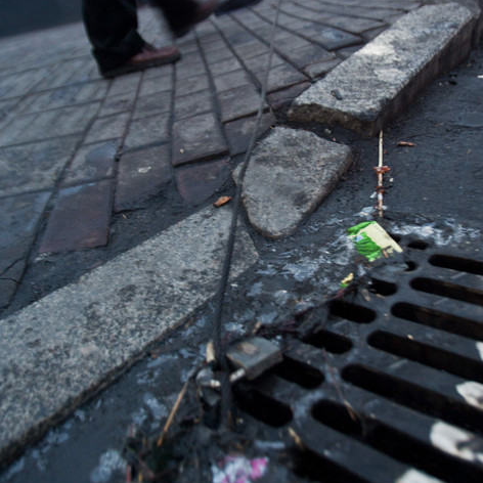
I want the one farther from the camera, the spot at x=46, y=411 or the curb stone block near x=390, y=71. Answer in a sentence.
Between the spot at x=46, y=411 and the curb stone block near x=390, y=71, the object deeper in the scene is the curb stone block near x=390, y=71.
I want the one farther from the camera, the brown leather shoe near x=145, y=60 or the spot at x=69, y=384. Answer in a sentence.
Between the brown leather shoe near x=145, y=60 and the spot at x=69, y=384, the object deeper in the scene is the brown leather shoe near x=145, y=60.
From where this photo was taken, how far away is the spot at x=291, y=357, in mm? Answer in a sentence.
The range from the camera to the spot at x=291, y=357 is 645 mm.
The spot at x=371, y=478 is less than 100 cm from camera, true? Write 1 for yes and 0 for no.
1
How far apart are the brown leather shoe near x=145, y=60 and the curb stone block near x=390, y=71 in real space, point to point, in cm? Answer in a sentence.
The straight-line distance between the brown leather shoe near x=145, y=60 and the curb stone block near x=390, y=71 is 94.4 cm.
